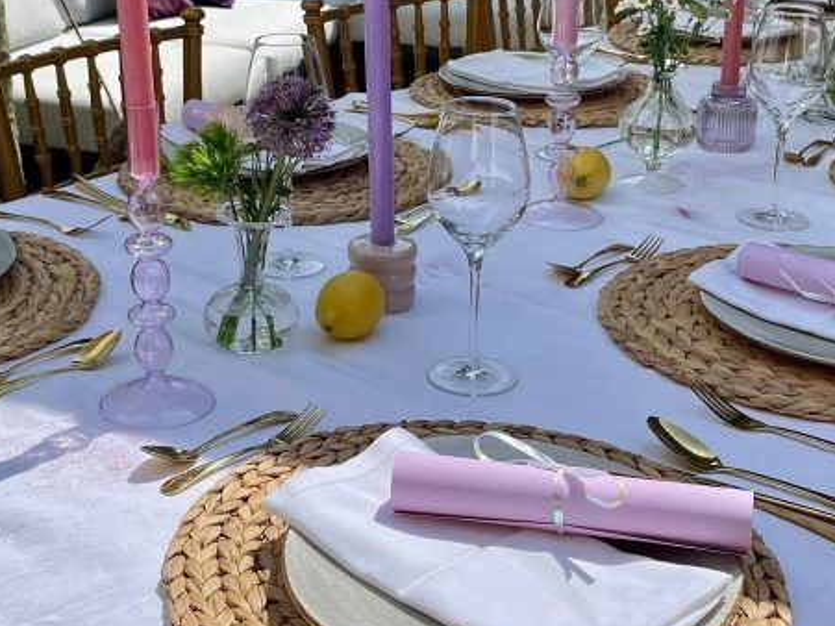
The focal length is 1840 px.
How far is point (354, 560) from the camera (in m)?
1.122
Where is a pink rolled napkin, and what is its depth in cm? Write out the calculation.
Position in the image: (573, 502)
Opposite edges: (391, 480), (750, 521)
Span in the image = sqrt((750 - 391)**2 + (521 - 480)**2) = 361 px
Real span ~ 22.6 cm
Depth = focal length * real span / span in the image = 1840 * 22.6 / 361 = 115.2 cm
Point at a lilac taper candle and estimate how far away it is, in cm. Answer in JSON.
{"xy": [378, 84], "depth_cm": 146.5}
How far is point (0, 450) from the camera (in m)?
1.330
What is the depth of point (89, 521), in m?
1.228
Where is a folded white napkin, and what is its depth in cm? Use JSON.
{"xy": [502, 575], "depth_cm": 110.8}
